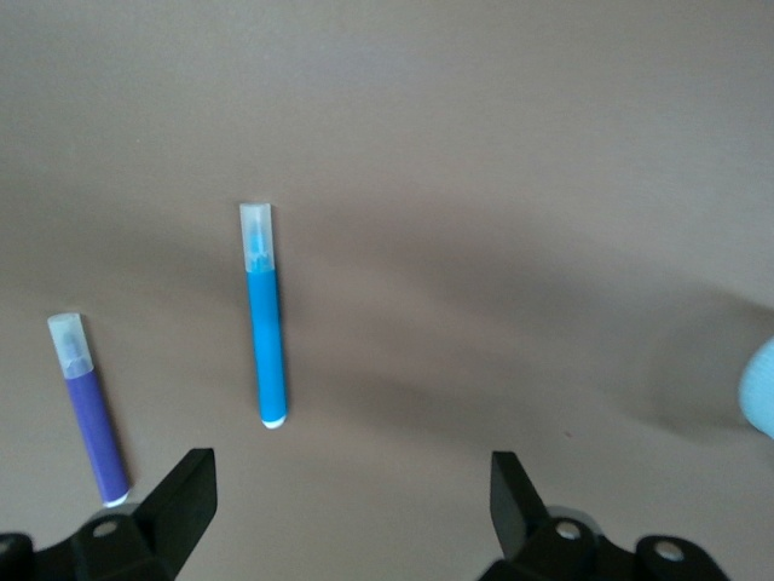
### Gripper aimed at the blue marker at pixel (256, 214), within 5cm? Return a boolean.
False

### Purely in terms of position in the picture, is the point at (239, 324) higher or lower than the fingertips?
Higher

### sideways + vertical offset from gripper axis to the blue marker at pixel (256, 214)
Left 5.7cm; up 9.0cm

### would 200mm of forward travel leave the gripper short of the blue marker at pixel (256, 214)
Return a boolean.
False

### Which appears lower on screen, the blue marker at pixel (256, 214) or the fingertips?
The fingertips

